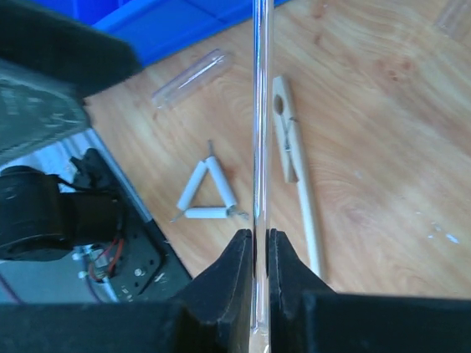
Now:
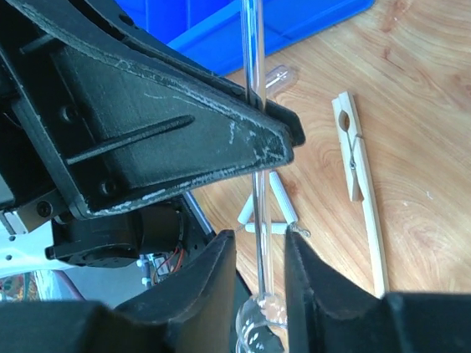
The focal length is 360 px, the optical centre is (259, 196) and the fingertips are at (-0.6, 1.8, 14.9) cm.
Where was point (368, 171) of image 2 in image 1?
[303, 153]
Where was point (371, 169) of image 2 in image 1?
[305, 151]
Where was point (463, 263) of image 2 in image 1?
[388, 236]
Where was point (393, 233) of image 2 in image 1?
[327, 212]
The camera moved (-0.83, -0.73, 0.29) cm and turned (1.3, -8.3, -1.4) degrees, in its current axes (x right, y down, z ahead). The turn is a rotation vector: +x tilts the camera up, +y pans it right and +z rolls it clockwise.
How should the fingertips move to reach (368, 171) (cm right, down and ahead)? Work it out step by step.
Same point in image 1: (303, 153)
Lens distortion: small, but the shift is too small to rely on once the turn is undone
Estimated depth ≈ 29.1 cm
Right of the camera = (x - centre x) × depth / focal length = (368 - 259) × 29.1 / 360 = 8.8 cm
Down from the camera = (y - centre y) × depth / focal length = (171 - 196) × 29.1 / 360 = -2.0 cm
Offset = (right, down, depth) - fingertips = (8.8, -2.0, 29.1) - (-0.6, 1.8, 14.9) = (9.4, -3.8, 14.2) cm
Would the fingertips close on that exact spot? no
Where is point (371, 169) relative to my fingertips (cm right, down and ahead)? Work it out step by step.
Same point in image 1: (305, 151)
Lens distortion: small
Corrected for the turn = (305, 151) rotated by (-1.3, 8.3, 1.4) degrees = (360, 160)
Parallax in x = 360 - 371 = -11 px
Pixels from centre = 360 - 259 = 101 px
Depth = (focal length × move right - pixels from centre × move ahead) / parallax = (360 × (-0.83) - 101 × 0.29) / (-11) = (-298.8 - 29.29) / (-11) = -328.09 / (-11) = 29.8 cm
Right of the camera = (x - centre x) × depth / focal length = (371 - 259) × 29.8 / 360 = 9.3 cm
Down from the camera = (y - centre y) × depth / focal length = (169 - 196) × 29.8 / 360 = -2.2 cm
Offset = (right, down, depth) - fingertips = (9.3, -2.2, 29.8) - (-0.6, 1.8, 14.9) = (9.9, -4.0, 14.9) cm
Would the fingertips close on that exact spot? no
